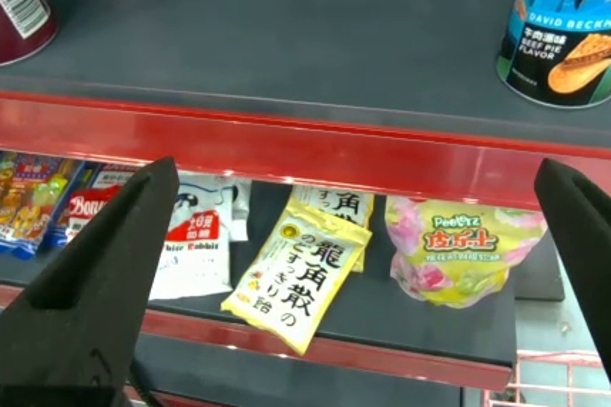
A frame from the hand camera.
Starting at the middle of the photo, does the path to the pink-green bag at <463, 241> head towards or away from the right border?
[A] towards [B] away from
A

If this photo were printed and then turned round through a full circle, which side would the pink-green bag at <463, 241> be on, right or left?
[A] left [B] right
B

